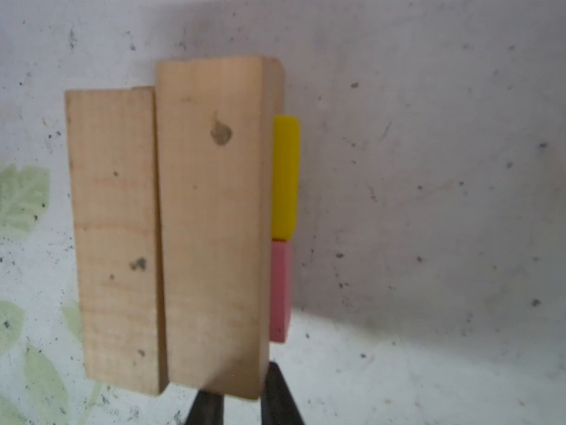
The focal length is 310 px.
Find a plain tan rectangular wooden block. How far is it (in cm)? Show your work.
Pixel: (111, 118)
Endpoints: (109, 90), (123, 387)
Span in the image = √((123 − 109)² + (387 − 90)²) = 297 px
Physical span ≈ 7.3 cm
Depth = focal length × physical span / span in the image = 310 × 7.3 / 297 = 7.6 cm
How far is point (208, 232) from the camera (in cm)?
7.0
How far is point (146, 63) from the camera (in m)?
0.114
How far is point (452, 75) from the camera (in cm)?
9.0
